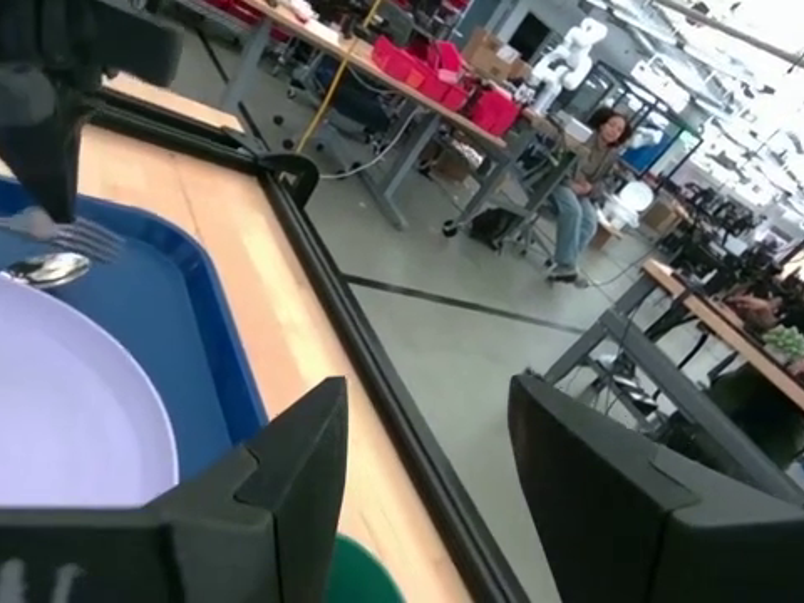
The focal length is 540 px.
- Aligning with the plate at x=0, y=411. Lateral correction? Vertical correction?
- 20.9 cm left / 9.7 cm down
